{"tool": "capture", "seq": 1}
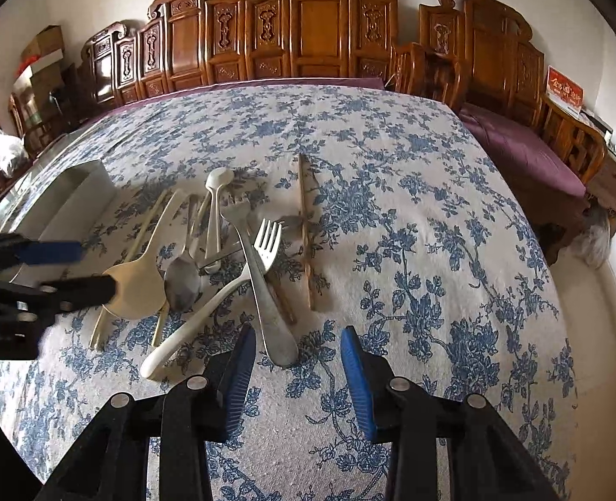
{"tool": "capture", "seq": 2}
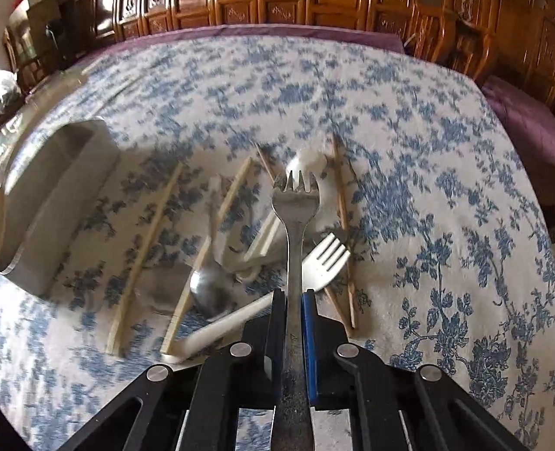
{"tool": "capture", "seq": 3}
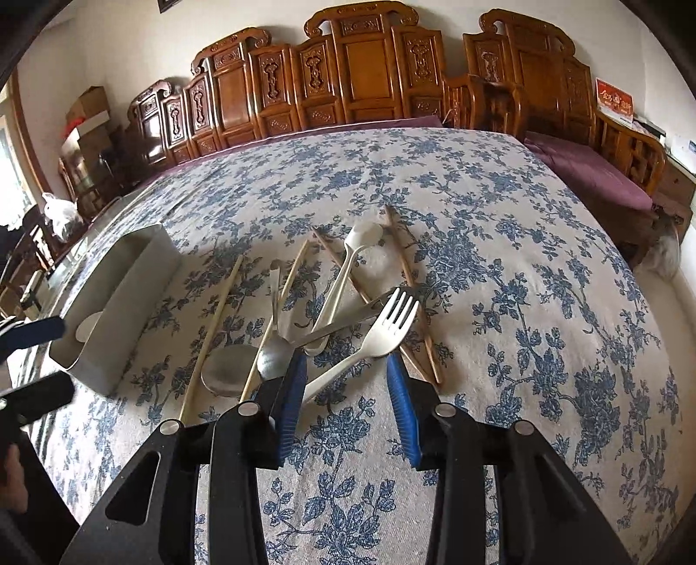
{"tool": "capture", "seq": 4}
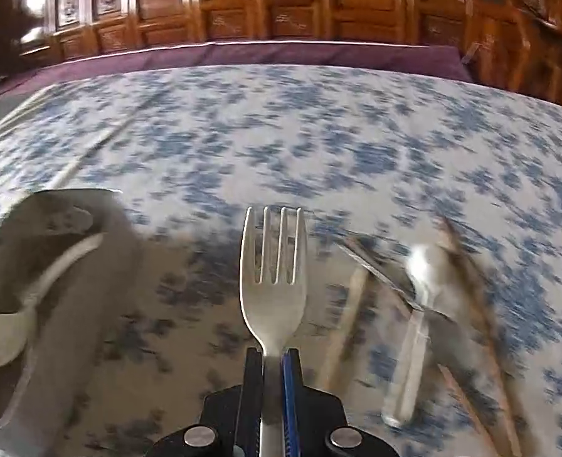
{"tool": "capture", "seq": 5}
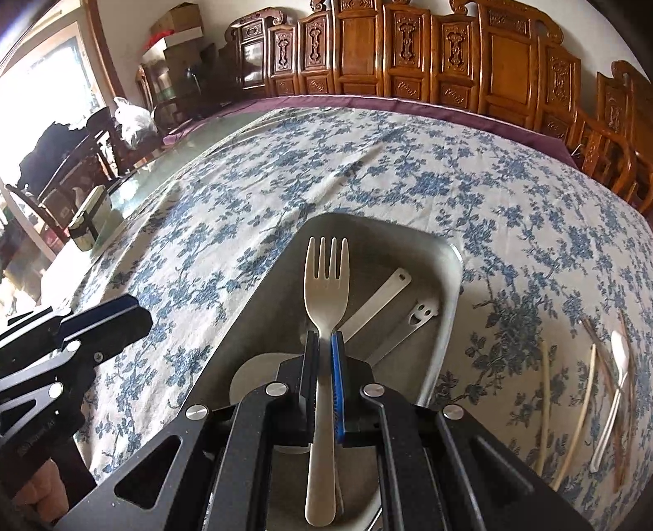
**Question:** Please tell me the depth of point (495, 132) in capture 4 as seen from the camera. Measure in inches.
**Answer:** 17.3 inches

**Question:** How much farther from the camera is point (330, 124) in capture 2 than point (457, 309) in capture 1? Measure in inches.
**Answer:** 4.8 inches

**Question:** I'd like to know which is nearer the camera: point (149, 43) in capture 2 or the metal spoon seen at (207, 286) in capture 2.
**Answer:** the metal spoon seen at (207, 286) in capture 2

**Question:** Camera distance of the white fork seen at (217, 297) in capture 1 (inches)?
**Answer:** 7.0 inches

